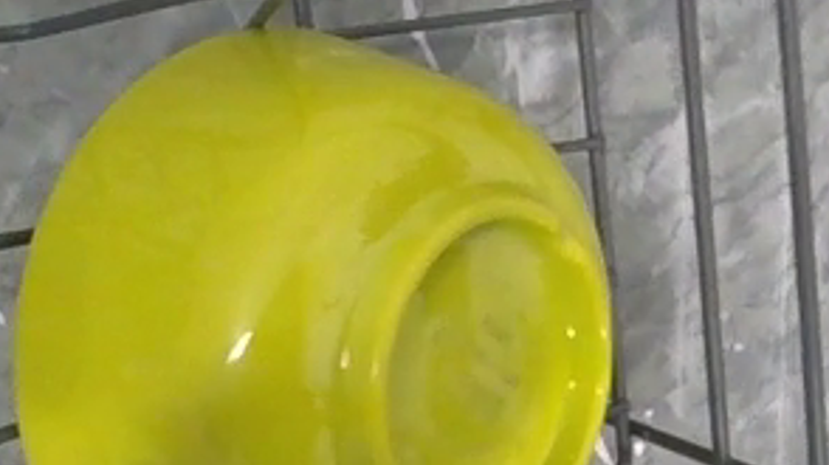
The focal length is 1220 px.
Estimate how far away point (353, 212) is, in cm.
17.6
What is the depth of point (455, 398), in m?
0.19
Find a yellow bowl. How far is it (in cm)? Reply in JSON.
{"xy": [317, 339], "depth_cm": 17.3}
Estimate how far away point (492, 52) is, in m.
0.28
